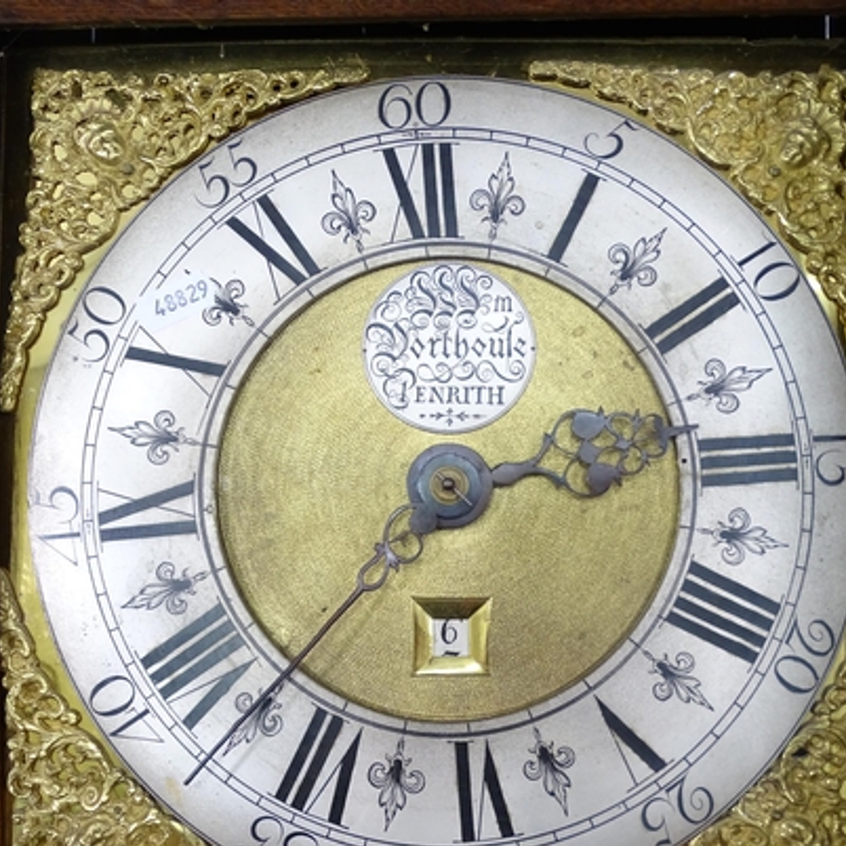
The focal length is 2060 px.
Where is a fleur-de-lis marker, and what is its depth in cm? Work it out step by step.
Position in the image: (394, 781)
Edge pixels: (388, 828), (400, 739)
Size in the image = √((400 - 388)² + (828 - 739)²) = 90 px
Actual size ≈ 2.9 cm
Depth = focal length × actual size / size in the image = 2060 × 2.9 / 90 = 66.4 cm
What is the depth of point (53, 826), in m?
0.666
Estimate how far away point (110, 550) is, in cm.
67.2
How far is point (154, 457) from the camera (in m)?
0.674
